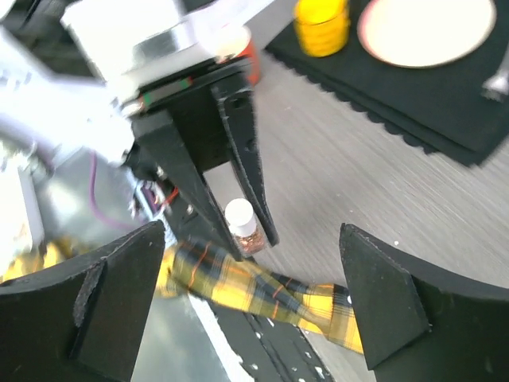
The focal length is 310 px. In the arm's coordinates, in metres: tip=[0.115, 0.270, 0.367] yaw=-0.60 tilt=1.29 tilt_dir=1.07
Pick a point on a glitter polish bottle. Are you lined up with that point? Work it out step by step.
Glitter polish bottle: at (239, 214)
Where the gripper would land, going straight down: (323, 288)
Error right in the image ≈ -0.013 m
Error up in the image ≈ 0.015 m
Image right, in the arm's axes = (cos(yaw), sin(yaw)) = (cos(-0.60), sin(-0.60)) = (0.825, -0.565)
Image up, in the arm's axes = (-sin(yaw), cos(yaw)) = (0.565, 0.825)
Move = error right · image right + error up · image up = -0.013 · (0.825, -0.565) + 0.015 · (0.565, 0.825) = (-0.002, 0.020) m
Target = tip + move = (0.115, 0.270) + (-0.002, 0.020) = (0.113, 0.290) m
Distance to move = √((-0.002)² + 0.020²) = 0.02010 m
Lined up (within 0.02 m)? 0.02010 ≥ 0.02, so no
